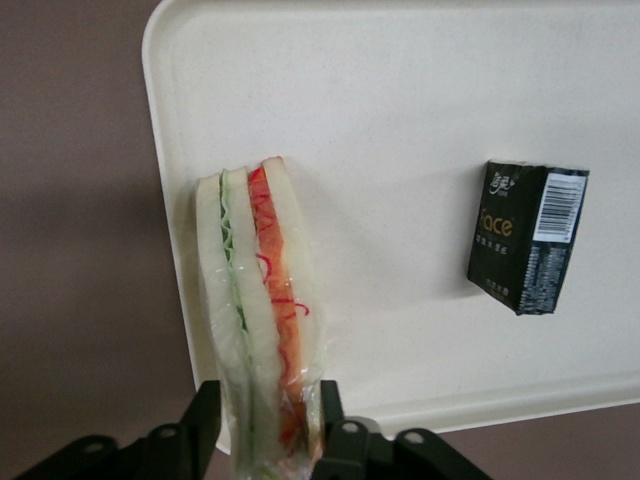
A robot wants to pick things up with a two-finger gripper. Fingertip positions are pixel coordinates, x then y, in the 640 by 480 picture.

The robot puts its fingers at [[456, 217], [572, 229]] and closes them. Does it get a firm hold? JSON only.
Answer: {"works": true}

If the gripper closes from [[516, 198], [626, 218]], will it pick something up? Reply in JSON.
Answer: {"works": false, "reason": "finger_hits_object"}

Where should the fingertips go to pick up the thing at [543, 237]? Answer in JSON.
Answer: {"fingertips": [[468, 296], [558, 159]]}

